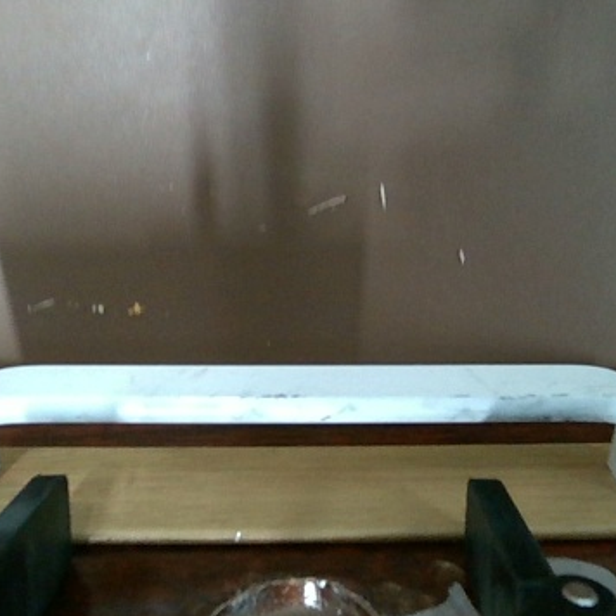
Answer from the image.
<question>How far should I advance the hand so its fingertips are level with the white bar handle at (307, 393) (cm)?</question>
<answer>1.8</answer>
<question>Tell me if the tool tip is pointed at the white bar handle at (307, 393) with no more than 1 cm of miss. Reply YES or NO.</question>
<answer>NO.</answer>
